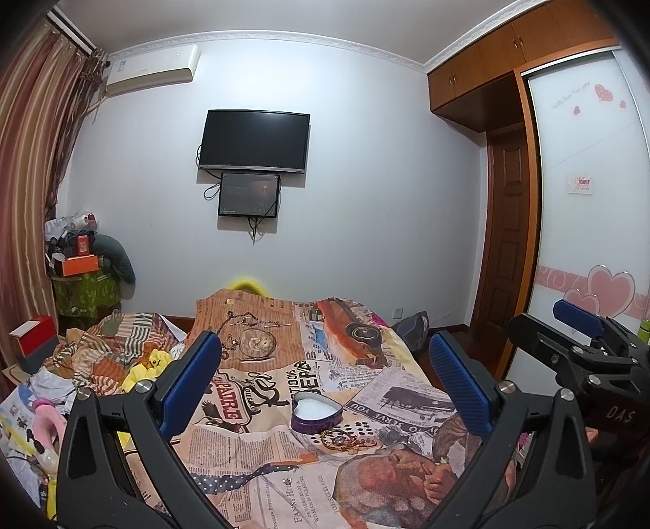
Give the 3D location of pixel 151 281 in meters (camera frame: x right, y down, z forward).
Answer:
(-1.279, 0.138, 1.506)

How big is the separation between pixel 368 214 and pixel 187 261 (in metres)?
1.353

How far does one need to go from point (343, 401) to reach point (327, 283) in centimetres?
135.5

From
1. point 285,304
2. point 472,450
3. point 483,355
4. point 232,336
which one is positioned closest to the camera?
point 472,450

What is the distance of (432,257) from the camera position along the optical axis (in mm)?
2001

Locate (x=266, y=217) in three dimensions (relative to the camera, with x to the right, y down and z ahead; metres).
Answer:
(-0.391, -0.294, 1.586)

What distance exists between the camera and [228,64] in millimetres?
1360

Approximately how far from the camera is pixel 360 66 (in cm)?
158.9

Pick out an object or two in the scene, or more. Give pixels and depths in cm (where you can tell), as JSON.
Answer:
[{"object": "striped curtain", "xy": [32, 163]}, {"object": "air conditioner", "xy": [152, 70]}, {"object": "television", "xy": [255, 140], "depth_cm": 147.0}, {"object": "wardrobe", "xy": [589, 183]}, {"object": "newspaper-print bedspread", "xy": [260, 460], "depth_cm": 29.0}, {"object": "heart-shaped tin", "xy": [316, 412], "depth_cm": 41.3}]

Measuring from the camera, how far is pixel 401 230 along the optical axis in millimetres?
1890

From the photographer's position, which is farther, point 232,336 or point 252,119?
point 252,119

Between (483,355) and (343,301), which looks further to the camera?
(483,355)

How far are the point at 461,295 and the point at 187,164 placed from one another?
2593 mm

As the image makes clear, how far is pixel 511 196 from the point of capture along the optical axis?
166.2 centimetres

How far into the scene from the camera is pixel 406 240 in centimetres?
191.5

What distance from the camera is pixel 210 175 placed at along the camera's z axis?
150.6 centimetres

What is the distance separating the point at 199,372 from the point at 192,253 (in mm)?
1715

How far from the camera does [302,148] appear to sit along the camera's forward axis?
1.554 meters
